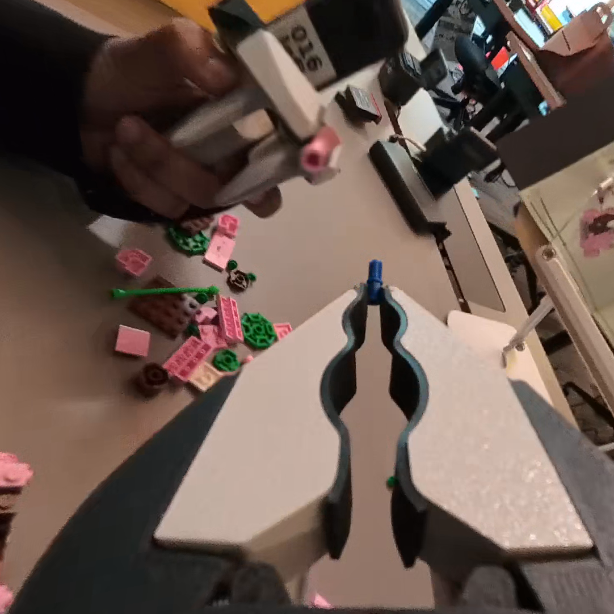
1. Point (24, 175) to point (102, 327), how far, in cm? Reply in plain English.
The straight-line distance between point (24, 175) and point (102, 327) is 10.5 cm.
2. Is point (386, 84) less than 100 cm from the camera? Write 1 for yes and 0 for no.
1
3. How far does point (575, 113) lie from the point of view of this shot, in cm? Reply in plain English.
The distance from the camera to point (575, 113) is 40.9 cm.
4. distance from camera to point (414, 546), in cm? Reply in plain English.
Looking through the camera, point (414, 546) is about 7.3 cm away.
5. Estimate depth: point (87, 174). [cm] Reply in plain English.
Looking through the camera, point (87, 174) is about 27.6 cm away.
